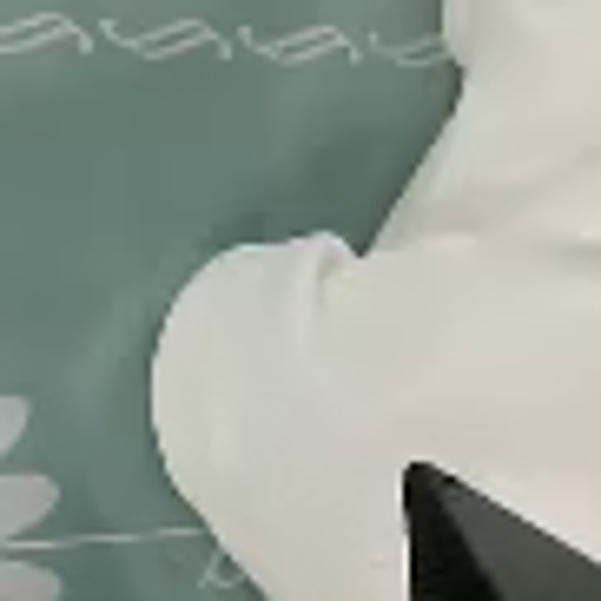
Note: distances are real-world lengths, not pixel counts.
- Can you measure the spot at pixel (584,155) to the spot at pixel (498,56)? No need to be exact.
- 34 millimetres
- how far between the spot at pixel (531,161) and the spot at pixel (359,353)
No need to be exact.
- 73 millimetres
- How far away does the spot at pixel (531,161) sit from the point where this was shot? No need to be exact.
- 409 millimetres
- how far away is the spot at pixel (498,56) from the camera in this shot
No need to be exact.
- 410 millimetres
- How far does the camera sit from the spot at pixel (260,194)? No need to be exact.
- 378 millimetres
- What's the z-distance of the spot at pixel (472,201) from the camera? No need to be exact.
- 401 millimetres
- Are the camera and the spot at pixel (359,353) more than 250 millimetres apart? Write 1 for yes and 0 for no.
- 1
